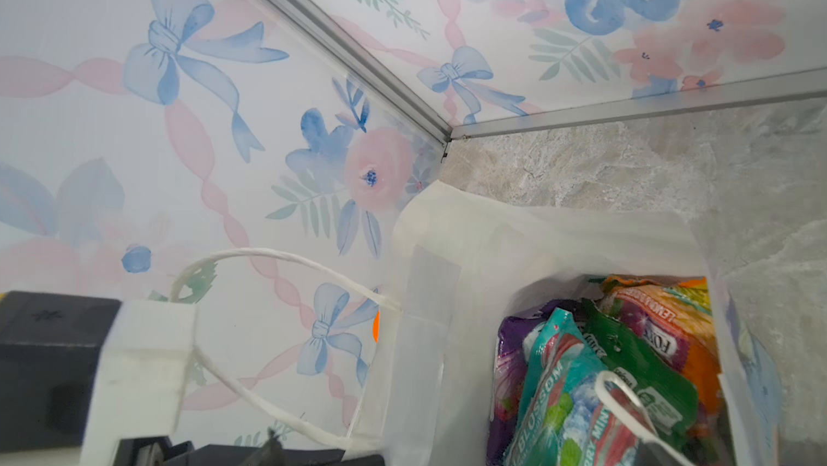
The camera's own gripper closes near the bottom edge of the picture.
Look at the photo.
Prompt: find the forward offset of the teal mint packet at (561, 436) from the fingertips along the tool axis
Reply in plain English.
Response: 2.8 inches from the fingertips.

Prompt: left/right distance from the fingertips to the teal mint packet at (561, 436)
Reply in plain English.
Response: Maybe 2.1 inches to the right.

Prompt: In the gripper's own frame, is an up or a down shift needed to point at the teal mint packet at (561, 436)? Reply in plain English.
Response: It's down in the gripper's frame.

